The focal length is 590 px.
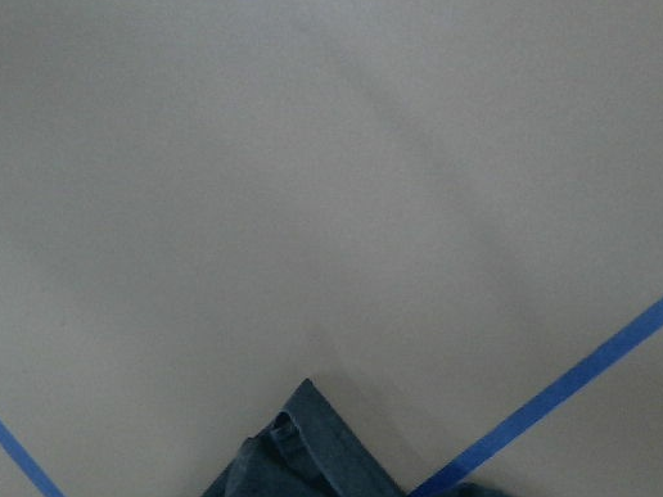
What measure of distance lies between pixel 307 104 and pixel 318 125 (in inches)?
0.44

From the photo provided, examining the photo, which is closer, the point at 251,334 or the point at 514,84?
the point at 514,84

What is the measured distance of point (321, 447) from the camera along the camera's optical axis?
0.923 feet

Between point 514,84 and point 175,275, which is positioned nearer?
point 514,84

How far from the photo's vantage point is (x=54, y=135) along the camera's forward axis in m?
0.303

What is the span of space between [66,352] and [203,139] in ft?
0.444

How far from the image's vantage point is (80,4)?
294mm

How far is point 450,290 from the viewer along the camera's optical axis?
0.920 ft

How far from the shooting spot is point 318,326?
0.945 ft

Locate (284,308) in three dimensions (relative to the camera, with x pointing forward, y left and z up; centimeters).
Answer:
(28.9, 2.3, -2.9)

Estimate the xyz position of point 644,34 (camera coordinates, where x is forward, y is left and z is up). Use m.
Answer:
(0.259, -0.134, 0.092)

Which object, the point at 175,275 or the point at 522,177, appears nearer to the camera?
the point at 522,177

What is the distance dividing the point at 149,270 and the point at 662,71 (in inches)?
9.96

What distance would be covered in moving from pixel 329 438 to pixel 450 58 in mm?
185

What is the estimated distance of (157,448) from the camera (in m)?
0.307

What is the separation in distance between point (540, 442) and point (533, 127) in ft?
0.471

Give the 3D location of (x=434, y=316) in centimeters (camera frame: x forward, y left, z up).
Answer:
(28.2, -4.8, -3.2)

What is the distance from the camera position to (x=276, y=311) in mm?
289

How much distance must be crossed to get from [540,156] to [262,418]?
7.09 inches

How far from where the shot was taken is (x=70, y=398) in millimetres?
313

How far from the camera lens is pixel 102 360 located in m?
0.308
